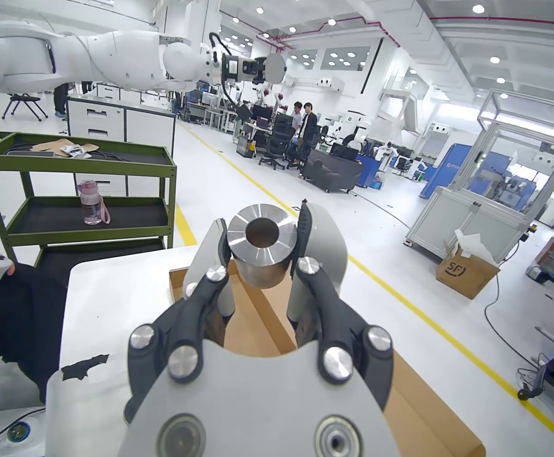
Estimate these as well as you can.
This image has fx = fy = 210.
Question: Of the spot at (102,346) and the spot at (249,138), which is a longer way from the camera?
Answer: the spot at (249,138)

Question: what depth is the spot at (371,253) at
Answer: 210cm

Question: Work out how far the spot at (183,194) is from the camera's viewpoint.
Answer: 235cm

Question: depth from camera for the spot at (138,16)
Answer: 484cm

Question: Give me the range from the camera to the spot at (363,158).
Answer: 405cm

Question: Report the depth value at the spot at (462,72).
Answer: 424cm

